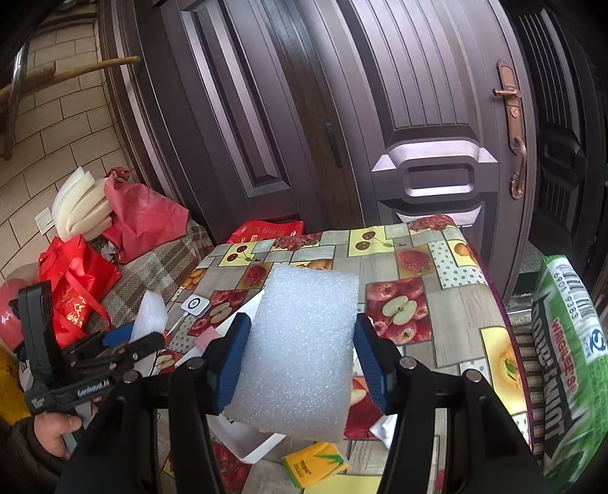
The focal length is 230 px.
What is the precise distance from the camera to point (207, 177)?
3.032ft

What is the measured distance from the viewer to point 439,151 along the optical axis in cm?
65.8

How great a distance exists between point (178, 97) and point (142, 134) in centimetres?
22.2

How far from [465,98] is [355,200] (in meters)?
0.567

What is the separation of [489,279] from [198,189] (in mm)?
1020

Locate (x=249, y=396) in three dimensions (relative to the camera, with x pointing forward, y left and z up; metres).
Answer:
(0.091, 0.024, -0.064)

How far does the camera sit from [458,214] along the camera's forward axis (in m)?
0.762

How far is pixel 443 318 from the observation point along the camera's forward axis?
0.337 metres

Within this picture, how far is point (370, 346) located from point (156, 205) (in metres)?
0.832

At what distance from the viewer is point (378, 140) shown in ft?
2.354

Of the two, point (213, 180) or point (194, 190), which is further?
point (213, 180)

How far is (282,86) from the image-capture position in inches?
26.00

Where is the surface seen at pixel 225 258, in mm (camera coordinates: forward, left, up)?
(742, 250, -6)

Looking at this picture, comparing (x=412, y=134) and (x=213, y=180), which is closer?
(x=412, y=134)

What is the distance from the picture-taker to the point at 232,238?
1004 millimetres

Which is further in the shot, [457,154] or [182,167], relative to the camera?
[182,167]

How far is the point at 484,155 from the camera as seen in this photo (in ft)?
1.954
